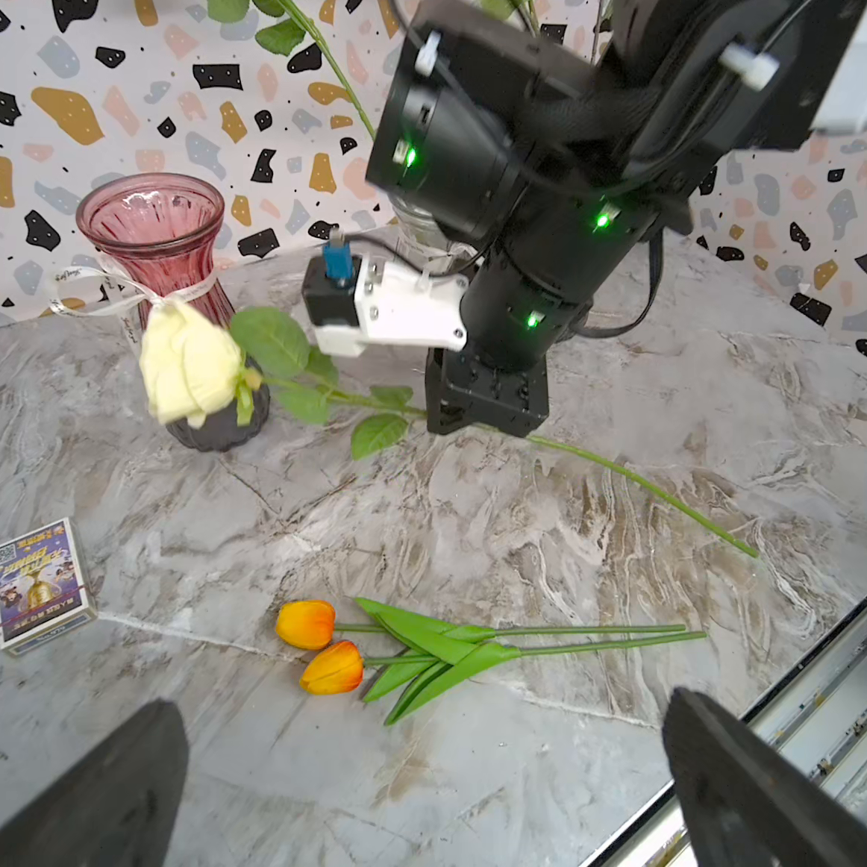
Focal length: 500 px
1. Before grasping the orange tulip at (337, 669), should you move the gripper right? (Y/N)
N
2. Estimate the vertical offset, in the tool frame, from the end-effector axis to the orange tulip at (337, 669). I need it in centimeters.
21.0 centimeters down
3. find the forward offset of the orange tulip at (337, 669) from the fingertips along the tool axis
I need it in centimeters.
18.7 centimeters
